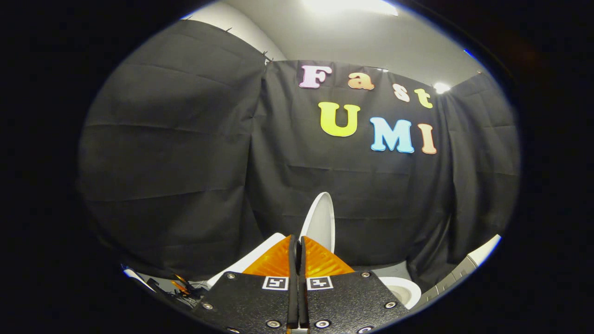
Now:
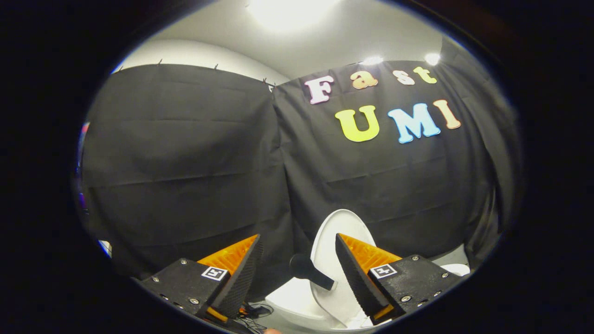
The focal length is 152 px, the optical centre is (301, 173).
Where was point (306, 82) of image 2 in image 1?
[303, 66]
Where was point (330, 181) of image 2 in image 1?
[289, 165]
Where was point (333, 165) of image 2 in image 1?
[298, 150]
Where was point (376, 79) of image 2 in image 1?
[373, 84]
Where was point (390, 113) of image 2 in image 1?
[372, 119]
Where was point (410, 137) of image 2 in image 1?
[383, 147]
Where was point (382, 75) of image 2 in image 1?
[381, 83]
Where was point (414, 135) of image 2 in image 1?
[387, 146]
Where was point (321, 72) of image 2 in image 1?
[323, 62]
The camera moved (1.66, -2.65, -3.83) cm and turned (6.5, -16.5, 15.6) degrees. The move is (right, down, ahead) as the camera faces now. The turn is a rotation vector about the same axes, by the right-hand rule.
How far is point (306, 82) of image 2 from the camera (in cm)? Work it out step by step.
In image 1: (303, 66)
Lens distortion: too large to triangulate
Depth: about 127.4 cm
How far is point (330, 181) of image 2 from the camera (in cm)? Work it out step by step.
In image 1: (289, 165)
Lens distortion: small
Corrected for the turn = (289, 165) rotated by (-6.5, 16.5, -15.6) degrees = (333, 180)
Shift in x = 333 - 330 = 3 px, too small to triangulate
Depth: about 109.7 cm
